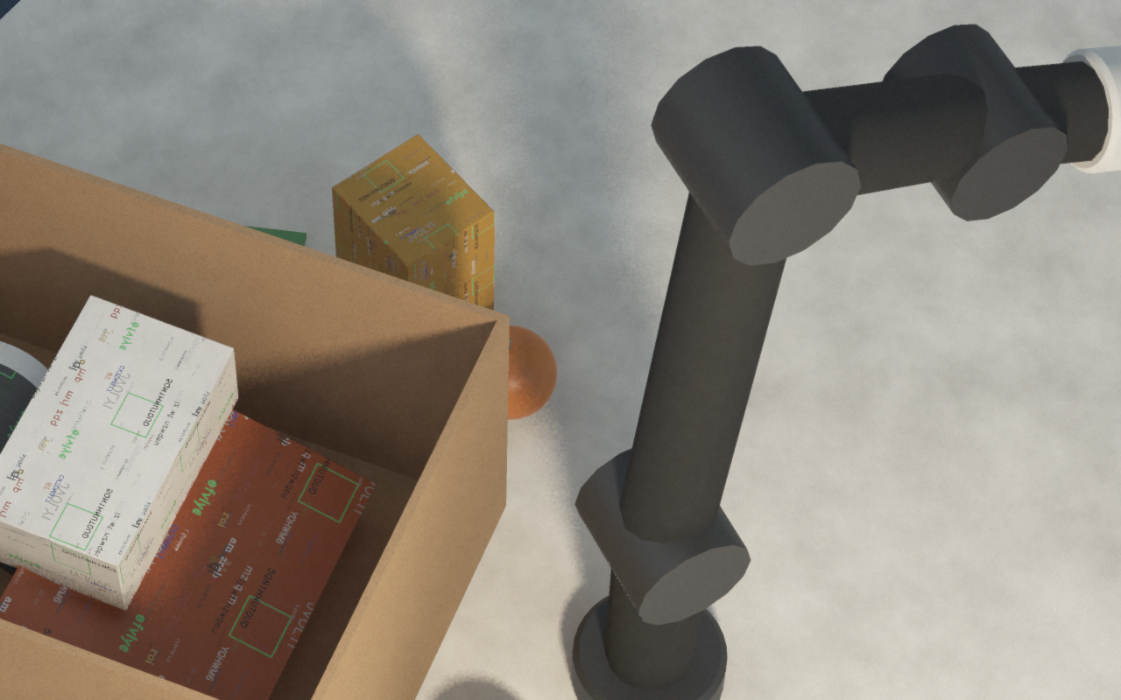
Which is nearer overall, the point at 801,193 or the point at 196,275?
the point at 801,193

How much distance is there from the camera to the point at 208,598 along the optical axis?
6.165 feet

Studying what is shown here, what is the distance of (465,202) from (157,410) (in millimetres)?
259

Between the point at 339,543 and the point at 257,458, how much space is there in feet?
0.246

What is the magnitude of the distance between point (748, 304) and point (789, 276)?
1.805ft

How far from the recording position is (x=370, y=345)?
189.8 cm

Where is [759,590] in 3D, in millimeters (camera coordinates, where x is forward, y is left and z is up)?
(1976, -128, -154)

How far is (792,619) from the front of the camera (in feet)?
6.445

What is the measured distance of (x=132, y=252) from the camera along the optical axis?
1917 mm

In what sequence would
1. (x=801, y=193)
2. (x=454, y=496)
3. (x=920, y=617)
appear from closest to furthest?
1. (x=801, y=193)
2. (x=454, y=496)
3. (x=920, y=617)

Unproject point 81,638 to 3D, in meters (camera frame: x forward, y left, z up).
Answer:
(1.844, 0.286, -0.173)

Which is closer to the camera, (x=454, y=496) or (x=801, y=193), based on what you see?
(x=801, y=193)

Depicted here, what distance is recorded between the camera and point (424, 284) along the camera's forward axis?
1981mm

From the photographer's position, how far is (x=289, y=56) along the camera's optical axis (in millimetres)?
2208

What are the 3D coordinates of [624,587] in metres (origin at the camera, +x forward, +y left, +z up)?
(1.768, -0.037, -0.136)

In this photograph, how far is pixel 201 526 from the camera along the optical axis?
1899mm

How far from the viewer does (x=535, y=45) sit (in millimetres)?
2219

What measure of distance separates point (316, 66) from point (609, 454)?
0.383 m

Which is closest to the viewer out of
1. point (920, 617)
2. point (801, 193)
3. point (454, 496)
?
point (801, 193)

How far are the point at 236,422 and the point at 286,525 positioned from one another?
0.075 m

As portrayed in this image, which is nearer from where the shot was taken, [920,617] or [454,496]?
[454,496]

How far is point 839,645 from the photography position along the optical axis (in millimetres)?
1955

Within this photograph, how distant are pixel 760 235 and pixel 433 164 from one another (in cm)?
53.7
